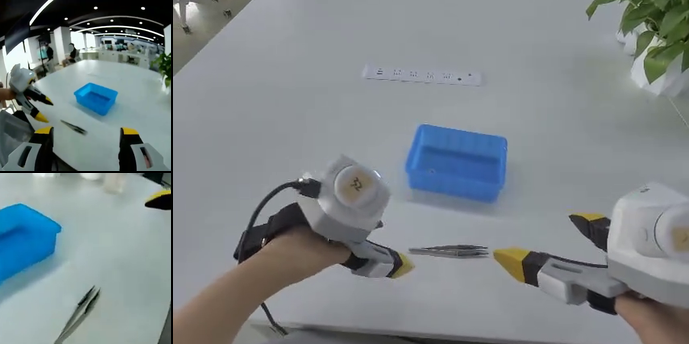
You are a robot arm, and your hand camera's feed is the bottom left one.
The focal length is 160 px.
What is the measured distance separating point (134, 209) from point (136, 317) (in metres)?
0.437

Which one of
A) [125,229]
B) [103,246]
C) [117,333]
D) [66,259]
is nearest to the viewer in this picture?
[117,333]

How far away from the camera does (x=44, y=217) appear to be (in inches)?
10.58

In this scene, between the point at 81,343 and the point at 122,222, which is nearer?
the point at 81,343

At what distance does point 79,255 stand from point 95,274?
0.053 m

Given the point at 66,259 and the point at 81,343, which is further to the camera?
the point at 66,259

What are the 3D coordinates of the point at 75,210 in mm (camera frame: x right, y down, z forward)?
(-24, -135, 443)

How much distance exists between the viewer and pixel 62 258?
0.288 metres

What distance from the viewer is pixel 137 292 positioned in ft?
0.896

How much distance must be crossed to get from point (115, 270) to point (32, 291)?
15.6 centimetres

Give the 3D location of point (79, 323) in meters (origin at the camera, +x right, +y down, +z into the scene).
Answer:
(-0.006, 0.086, 0.206)

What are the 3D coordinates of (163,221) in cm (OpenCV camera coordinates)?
(31.1, -15.1, 57.4)

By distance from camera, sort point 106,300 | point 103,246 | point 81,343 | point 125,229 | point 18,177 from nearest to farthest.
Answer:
point 81,343
point 106,300
point 103,246
point 125,229
point 18,177

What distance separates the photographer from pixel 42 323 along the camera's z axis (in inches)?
7.59

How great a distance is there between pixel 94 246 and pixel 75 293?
0.127 meters

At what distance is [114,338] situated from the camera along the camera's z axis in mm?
201

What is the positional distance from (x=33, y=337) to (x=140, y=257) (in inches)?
10.86

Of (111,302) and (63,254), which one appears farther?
(63,254)

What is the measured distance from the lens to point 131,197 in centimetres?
67.8

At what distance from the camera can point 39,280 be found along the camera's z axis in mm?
241

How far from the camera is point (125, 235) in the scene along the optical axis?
0.404 metres

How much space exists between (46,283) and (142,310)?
163mm

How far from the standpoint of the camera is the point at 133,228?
44.4 centimetres
